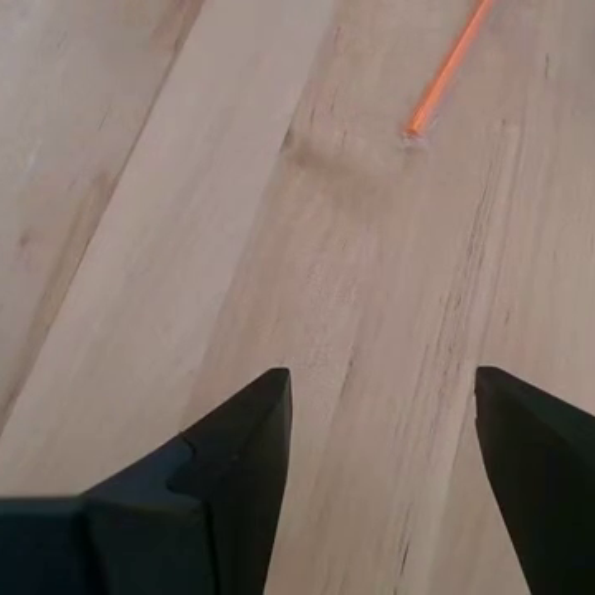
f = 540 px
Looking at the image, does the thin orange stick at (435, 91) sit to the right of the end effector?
yes
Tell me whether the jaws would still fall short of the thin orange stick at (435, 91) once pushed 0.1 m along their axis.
yes
